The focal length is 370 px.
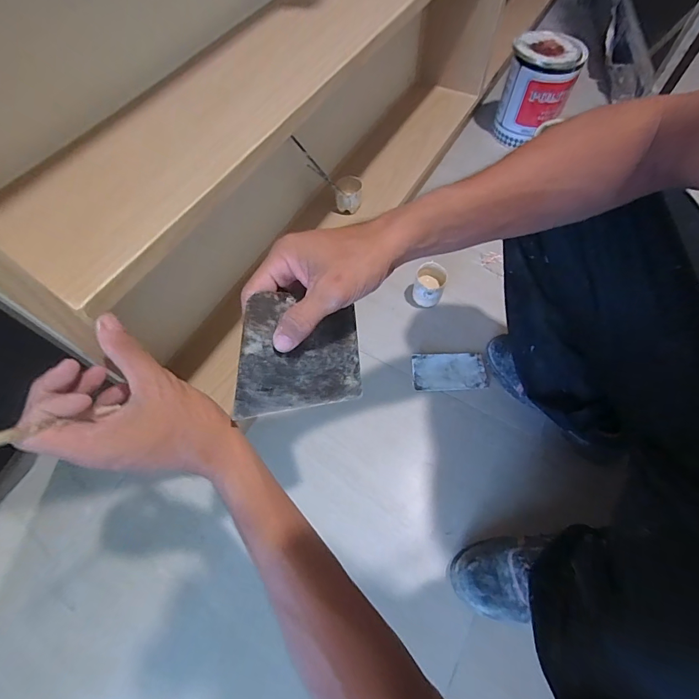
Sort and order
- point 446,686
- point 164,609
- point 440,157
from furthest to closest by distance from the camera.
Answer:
point 440,157, point 164,609, point 446,686

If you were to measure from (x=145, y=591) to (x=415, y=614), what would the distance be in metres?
0.42

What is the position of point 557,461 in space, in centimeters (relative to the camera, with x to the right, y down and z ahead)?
(35.4, 19.1, 64.0)

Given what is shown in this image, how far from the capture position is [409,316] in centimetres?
79.9

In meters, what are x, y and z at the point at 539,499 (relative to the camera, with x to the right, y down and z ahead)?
(0.309, 0.244, 0.608)

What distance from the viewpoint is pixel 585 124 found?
0.30 meters

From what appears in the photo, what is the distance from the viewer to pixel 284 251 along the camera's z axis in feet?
0.91

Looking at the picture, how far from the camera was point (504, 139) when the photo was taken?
3.479 ft

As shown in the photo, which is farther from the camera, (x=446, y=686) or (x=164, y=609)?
(x=164, y=609)

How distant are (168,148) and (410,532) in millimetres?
607

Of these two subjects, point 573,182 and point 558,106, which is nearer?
point 573,182

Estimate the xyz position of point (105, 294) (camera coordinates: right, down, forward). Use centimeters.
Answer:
(-18.4, -4.1, 28.1)

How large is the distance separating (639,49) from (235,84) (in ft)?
4.95

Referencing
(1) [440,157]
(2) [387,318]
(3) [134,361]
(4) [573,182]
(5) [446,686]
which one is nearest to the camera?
(3) [134,361]

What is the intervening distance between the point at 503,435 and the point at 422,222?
0.51 metres

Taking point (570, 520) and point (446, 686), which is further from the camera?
point (570, 520)

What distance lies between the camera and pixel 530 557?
525 millimetres

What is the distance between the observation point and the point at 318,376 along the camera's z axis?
328mm

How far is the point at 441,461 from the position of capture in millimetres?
654

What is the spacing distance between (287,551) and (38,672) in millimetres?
579

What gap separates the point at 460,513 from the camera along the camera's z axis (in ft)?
2.02

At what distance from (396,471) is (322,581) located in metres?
0.39

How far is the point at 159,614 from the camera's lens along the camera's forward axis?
1.868ft
